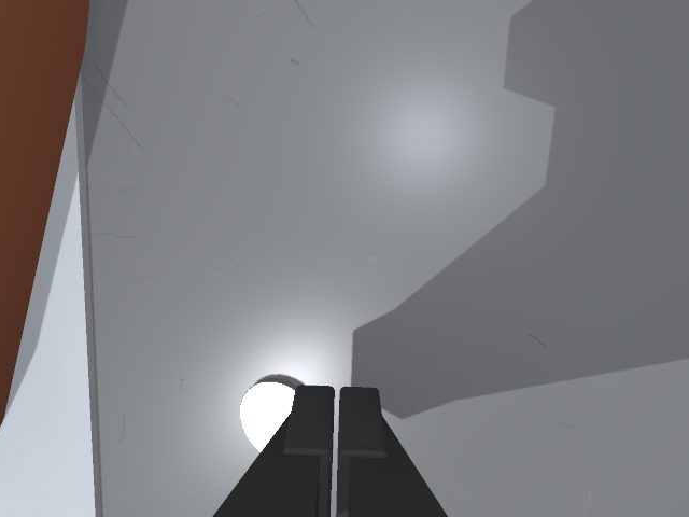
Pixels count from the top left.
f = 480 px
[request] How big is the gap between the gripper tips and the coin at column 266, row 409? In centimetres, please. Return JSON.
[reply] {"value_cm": 2.4}
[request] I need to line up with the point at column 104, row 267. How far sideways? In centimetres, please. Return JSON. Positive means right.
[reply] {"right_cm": -6.3}
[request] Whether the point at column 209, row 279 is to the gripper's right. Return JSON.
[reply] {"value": false}
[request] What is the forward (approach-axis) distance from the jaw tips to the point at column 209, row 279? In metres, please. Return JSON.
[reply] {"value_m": 0.023}
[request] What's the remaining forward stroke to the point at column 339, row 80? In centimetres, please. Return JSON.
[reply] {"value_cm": 1.1}
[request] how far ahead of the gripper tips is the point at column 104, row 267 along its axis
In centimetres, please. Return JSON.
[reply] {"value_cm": 3.6}
